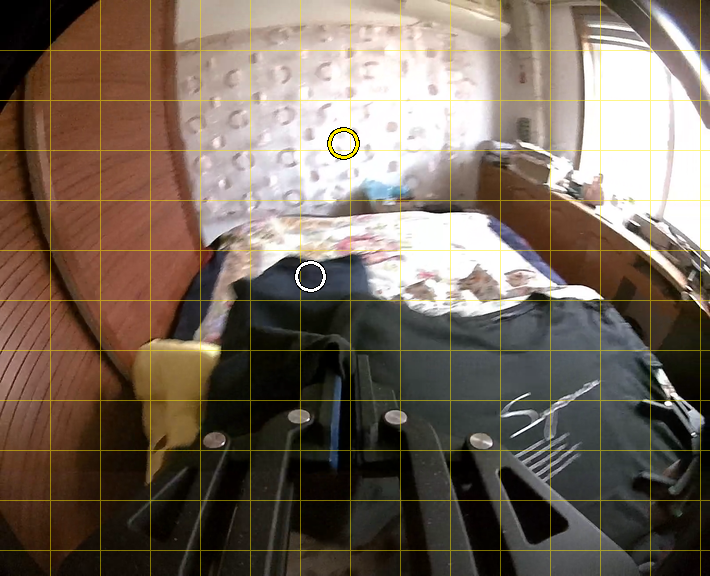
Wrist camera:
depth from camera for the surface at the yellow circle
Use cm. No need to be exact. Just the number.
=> 177
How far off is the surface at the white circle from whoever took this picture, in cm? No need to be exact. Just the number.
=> 31
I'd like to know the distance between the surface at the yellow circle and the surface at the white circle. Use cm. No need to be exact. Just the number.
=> 183
